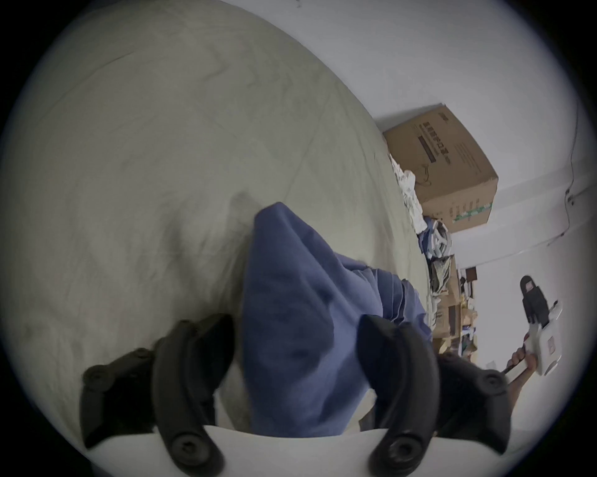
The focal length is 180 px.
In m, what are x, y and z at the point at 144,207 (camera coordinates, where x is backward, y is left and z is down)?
(-0.075, 0.088, -0.018)

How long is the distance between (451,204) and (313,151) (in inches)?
32.43

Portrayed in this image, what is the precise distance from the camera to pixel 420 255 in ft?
2.147

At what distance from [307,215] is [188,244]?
0.111 m

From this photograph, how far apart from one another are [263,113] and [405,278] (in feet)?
1.456

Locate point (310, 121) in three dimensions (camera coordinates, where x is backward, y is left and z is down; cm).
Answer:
(-23.0, -1.8, -17.8)

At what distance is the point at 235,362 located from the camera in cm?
9.2

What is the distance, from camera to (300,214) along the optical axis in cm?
16.3

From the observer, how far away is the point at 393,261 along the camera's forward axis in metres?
0.329

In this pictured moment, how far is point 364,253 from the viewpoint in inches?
9.28

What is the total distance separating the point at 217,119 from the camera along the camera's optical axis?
4.68 inches

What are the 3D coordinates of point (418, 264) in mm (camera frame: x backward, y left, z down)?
(-563, -452, 95)

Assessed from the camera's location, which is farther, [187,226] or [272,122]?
[272,122]

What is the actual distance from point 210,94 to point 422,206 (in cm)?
87.8

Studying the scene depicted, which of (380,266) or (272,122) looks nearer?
(272,122)

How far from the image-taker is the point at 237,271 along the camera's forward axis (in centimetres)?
10.9

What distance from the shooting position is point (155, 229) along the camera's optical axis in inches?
3.06

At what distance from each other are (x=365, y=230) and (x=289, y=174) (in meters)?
0.153

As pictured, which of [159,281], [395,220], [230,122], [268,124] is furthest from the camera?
[395,220]

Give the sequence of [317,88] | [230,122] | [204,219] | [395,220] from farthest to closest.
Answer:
[395,220], [317,88], [230,122], [204,219]

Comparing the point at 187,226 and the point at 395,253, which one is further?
the point at 395,253

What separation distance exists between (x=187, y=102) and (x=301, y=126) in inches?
5.88

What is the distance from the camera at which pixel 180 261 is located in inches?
3.35
